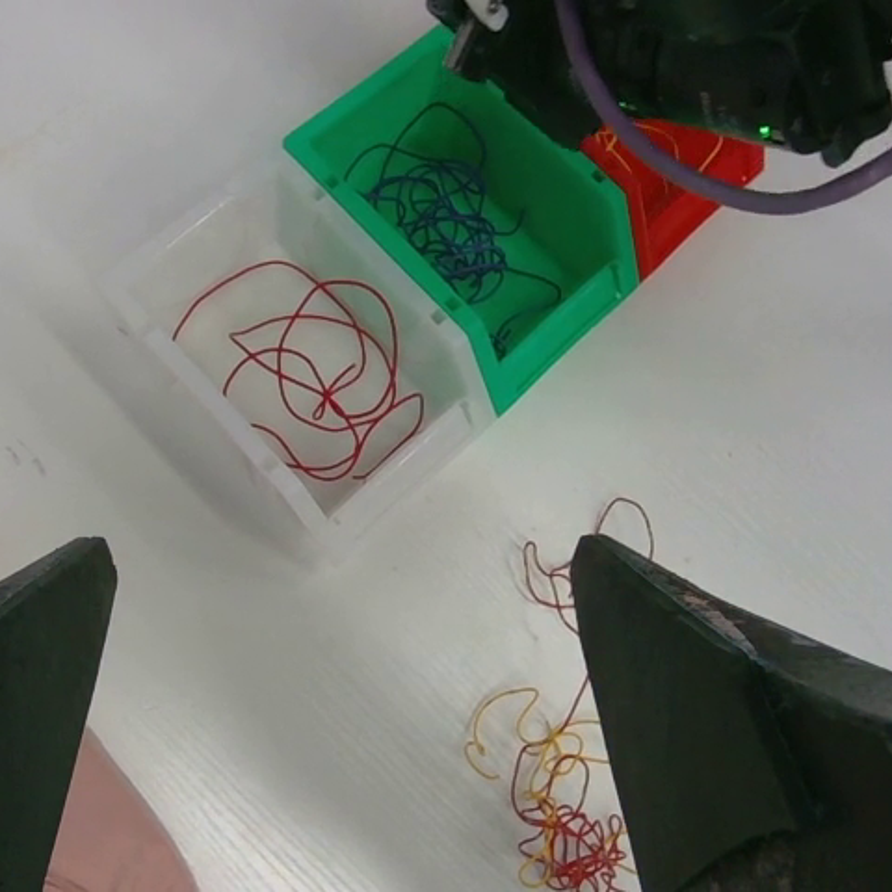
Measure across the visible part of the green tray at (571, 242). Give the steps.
True span ~ 17.9 cm
Opposite edges: (376, 74), (583, 332)
Span in the image = sqrt((583 - 376)**2 + (332 - 74)**2) = 331 px
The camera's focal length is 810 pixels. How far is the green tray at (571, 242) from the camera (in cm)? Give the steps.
Depth = focal length * true span / span in the image = 810 * 17.9 / 331 = 43.8 cm
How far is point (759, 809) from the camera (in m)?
0.081
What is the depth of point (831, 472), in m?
0.481
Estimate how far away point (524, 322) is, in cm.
47.9
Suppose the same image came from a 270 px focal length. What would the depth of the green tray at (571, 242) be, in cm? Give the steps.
Depth = focal length * true span / span in the image = 270 * 17.9 / 331 = 14.6 cm
